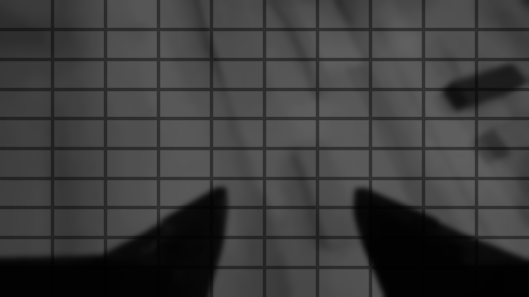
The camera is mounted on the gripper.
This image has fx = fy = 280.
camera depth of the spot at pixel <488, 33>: 30.6 cm
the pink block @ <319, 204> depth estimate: 20.8 cm
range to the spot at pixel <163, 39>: 25.5 cm
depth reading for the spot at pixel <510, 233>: 21.6 cm
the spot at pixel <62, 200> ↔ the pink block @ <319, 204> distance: 18.3 cm
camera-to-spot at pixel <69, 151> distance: 20.5 cm
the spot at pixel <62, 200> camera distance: 19.1 cm
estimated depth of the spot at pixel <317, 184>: 21.3 cm
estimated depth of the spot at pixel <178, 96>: 23.3 cm
